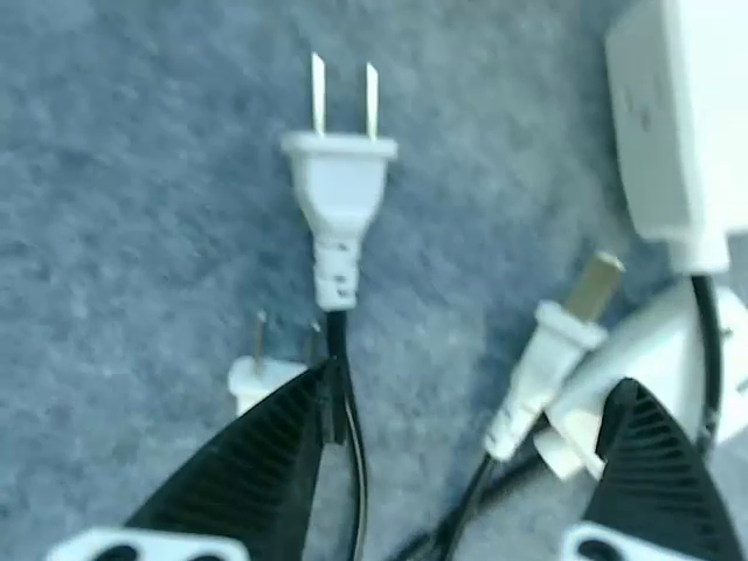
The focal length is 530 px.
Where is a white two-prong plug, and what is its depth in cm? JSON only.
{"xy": [339, 170], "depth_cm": 10.5}
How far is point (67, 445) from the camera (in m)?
0.121
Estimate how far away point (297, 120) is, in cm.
10.8
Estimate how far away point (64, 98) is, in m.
0.108
